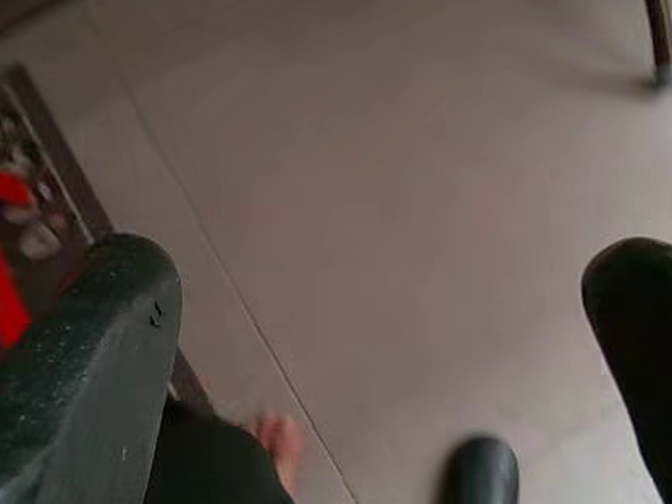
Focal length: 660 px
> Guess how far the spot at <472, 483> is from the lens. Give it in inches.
24.6
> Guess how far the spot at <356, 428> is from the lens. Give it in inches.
26.9
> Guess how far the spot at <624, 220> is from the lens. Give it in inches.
27.5
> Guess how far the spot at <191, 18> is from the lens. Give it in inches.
33.4
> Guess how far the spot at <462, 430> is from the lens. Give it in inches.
26.3
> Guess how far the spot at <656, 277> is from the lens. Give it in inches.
3.5
